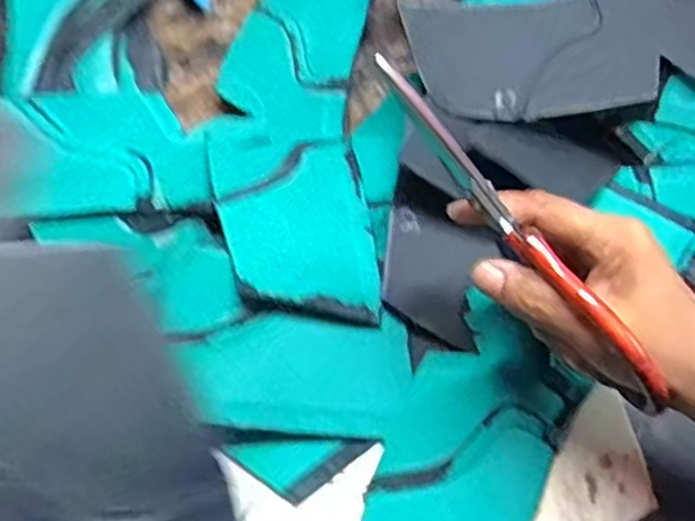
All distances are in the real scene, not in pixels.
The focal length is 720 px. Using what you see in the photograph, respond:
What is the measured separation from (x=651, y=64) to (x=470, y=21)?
0.120 meters

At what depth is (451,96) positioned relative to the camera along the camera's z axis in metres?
0.439

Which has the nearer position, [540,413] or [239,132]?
[540,413]

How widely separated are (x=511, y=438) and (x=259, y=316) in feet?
0.478

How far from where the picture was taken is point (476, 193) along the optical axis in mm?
313

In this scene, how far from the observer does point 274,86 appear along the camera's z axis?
1.625 ft

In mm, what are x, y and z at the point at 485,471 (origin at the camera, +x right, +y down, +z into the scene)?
(71, 107, 372)

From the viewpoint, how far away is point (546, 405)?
383 millimetres

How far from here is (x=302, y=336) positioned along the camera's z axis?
38.2 centimetres

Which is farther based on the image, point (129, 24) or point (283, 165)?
point (129, 24)

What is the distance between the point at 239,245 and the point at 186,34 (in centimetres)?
24.8

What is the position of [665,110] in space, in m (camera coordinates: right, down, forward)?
(0.205, -0.097, 0.445)

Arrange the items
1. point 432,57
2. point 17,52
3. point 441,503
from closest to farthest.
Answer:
point 441,503 < point 432,57 < point 17,52

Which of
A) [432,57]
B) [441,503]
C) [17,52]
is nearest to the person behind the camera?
[441,503]

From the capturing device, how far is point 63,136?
17.49 inches

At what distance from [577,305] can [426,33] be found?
0.217 m

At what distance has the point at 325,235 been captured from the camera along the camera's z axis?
1.319 feet

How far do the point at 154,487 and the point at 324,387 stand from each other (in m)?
0.166

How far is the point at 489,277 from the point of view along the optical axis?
31.5 centimetres

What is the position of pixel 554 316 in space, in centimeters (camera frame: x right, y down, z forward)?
(8.8, 2.4, 30.1)

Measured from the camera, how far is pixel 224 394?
1.206 ft

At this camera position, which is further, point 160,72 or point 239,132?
point 160,72

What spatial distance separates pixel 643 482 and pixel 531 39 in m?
0.274
